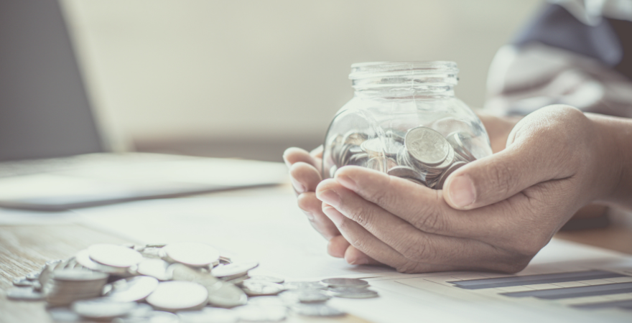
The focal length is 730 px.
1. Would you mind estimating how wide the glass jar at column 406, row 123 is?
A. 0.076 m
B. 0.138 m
A.
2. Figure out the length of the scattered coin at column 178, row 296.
0.026 m
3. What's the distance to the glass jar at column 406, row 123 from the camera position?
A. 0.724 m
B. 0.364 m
B.
